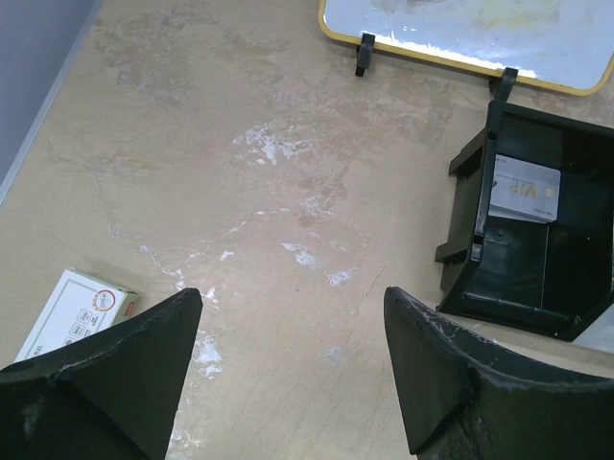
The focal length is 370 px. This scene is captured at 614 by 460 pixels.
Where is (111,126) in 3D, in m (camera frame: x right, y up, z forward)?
(-0.201, 0.108, 0.371)

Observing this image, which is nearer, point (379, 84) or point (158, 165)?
point (158, 165)

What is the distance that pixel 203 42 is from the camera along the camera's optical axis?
0.396m

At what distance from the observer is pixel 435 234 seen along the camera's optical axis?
1.193ft

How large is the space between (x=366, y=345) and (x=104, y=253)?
0.838 ft

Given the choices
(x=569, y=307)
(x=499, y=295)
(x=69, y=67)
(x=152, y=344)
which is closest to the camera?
(x=152, y=344)

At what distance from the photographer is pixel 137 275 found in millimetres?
340

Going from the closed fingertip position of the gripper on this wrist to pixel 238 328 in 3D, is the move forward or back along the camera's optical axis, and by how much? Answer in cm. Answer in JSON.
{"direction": "forward", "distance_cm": 18.7}

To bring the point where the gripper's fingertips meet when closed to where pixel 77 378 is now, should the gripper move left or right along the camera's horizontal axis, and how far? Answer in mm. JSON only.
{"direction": "left", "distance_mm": 35}

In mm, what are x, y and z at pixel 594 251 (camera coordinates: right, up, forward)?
(234, -15, 305)

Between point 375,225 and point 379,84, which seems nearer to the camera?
point 375,225

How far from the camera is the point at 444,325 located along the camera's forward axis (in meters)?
0.101

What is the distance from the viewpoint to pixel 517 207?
0.361 metres

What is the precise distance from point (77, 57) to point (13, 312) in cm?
26.3

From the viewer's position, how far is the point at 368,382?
33.1 cm

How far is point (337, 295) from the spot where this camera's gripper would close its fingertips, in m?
0.203

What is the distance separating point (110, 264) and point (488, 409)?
0.351m

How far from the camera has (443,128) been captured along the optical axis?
38.8cm

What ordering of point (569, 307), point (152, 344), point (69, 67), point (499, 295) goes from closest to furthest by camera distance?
1. point (152, 344)
2. point (569, 307)
3. point (499, 295)
4. point (69, 67)

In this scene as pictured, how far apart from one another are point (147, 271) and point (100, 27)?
272mm

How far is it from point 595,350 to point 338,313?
24.5cm

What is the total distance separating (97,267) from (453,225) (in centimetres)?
33.3

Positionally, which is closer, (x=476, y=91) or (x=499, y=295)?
(x=499, y=295)

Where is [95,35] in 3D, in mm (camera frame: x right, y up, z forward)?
(-230, 210, 392)

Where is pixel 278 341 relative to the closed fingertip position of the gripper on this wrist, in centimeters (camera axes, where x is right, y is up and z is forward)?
(-2.1, -7.2, 18.6)

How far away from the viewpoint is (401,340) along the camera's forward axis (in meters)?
0.121

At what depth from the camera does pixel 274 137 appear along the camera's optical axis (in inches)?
14.83
